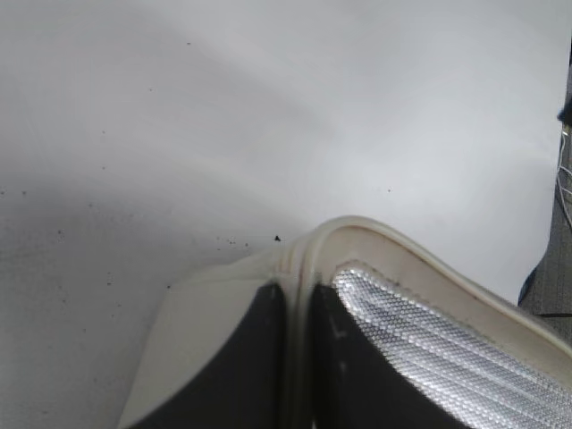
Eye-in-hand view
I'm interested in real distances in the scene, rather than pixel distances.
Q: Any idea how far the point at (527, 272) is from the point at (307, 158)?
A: 0.201 m
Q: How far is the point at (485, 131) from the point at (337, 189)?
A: 0.152 m
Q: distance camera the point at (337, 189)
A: 0.290 m
